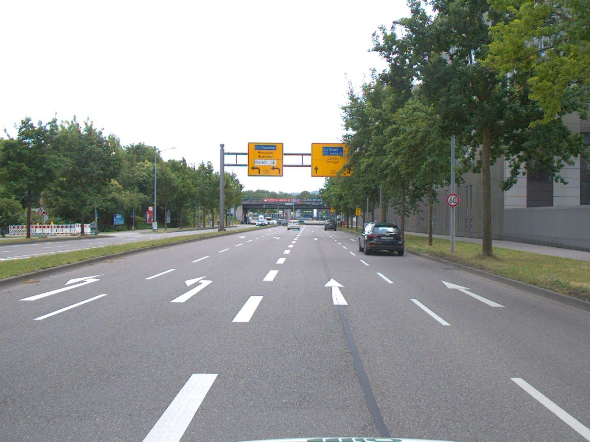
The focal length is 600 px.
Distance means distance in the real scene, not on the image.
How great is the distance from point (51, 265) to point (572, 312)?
1258 centimetres

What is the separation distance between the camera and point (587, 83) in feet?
42.4

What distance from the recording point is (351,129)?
47.9 meters

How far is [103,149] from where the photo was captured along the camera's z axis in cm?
5298

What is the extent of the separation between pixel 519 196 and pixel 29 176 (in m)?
33.5

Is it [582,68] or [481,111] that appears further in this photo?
[481,111]

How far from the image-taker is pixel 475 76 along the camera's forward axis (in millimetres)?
19187

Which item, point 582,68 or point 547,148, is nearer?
point 582,68

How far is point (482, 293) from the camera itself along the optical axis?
1256 centimetres

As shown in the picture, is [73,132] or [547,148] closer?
[547,148]

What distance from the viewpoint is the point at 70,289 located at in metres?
12.4

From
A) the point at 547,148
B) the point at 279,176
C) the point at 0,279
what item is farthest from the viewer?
the point at 279,176

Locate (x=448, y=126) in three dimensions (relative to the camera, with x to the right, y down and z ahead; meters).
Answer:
(6.30, -3.70, 24.17)

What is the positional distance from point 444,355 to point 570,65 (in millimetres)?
9929

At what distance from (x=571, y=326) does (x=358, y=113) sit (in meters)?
41.4

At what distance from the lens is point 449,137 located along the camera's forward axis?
24659 mm

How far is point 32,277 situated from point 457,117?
16.1m

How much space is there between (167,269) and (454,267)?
31.0 ft

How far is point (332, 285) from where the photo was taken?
1383 cm

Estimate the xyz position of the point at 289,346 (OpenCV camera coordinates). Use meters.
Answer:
(-0.06, 1.43, 7.13)

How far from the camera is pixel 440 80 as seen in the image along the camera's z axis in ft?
68.2

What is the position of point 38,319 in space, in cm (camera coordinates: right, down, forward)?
(-374, 136, 889)

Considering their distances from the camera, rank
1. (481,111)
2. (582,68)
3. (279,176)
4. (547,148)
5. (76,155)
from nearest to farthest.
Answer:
(582,68), (481,111), (547,148), (76,155), (279,176)
